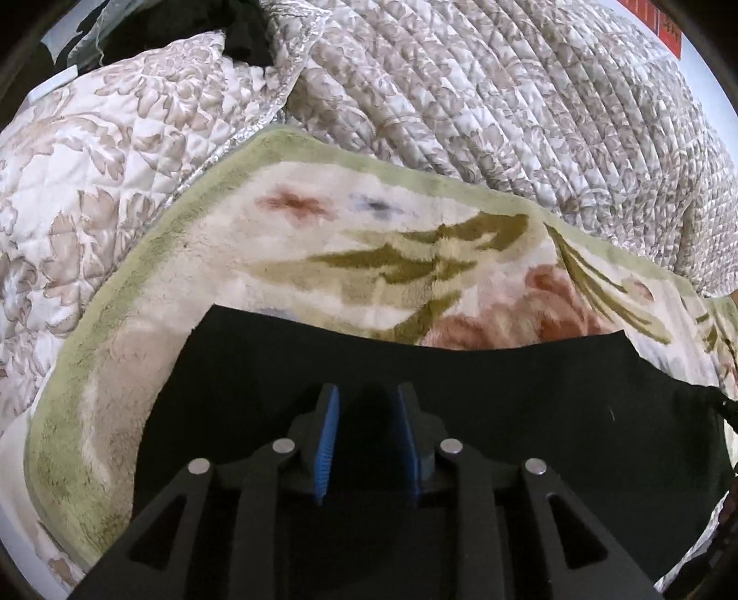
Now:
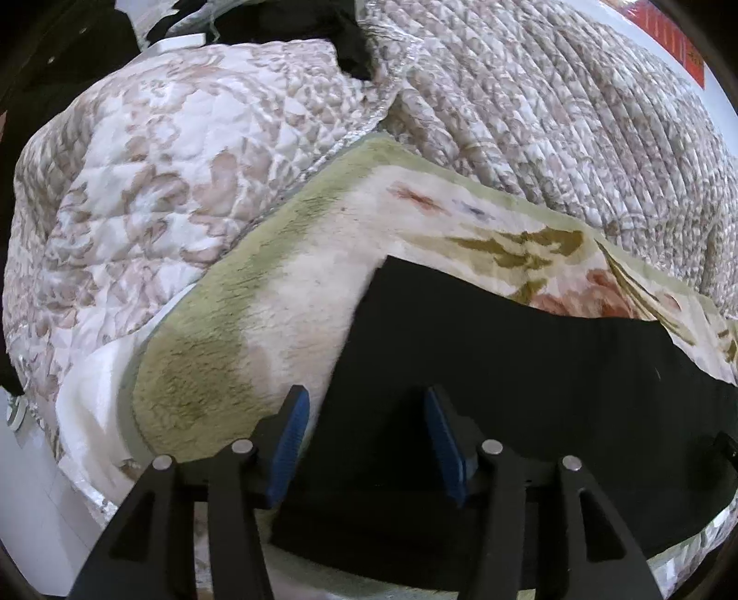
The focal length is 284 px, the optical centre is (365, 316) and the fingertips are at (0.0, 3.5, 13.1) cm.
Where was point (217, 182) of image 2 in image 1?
[58, 251]
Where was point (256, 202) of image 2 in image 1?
[107, 253]
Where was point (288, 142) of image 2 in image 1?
[138, 172]
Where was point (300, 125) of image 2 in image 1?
[157, 146]
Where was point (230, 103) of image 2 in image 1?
[65, 157]
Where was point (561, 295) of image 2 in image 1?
[480, 313]
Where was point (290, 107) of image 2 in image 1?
[141, 130]
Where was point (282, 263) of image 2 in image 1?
[110, 334]
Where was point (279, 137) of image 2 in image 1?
[125, 172]
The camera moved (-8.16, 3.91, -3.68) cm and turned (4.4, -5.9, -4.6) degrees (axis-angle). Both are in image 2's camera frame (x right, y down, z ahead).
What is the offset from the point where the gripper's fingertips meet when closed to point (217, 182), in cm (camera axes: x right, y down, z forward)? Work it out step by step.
Match in image 1: (58, 251)
Lens distortion: too large to triangulate
Depth ≈ 15.1 cm
Right of the camera ≈ -9.6 cm
Down from the camera ≈ -8.7 cm
Offset = (right, down, depth) - fingertips = (-9.6, -8.7, 15.1) - (0.0, 3.5, 13.1) = (-9.6, -12.2, 2.0) cm
Between the fingers? no
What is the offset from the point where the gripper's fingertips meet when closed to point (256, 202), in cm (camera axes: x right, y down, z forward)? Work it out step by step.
Match in image 1: (107, 253)
Lens distortion: too large to triangulate
Depth ≈ 18.9 cm
Right of the camera ≈ -8.1 cm
Down from the camera ≈ -8.5 cm
Offset = (right, down, depth) - fingertips = (-8.1, -8.5, 18.9) - (0.0, 3.5, 13.1) = (-8.1, -12.0, 5.8) cm
Between the fingers? no
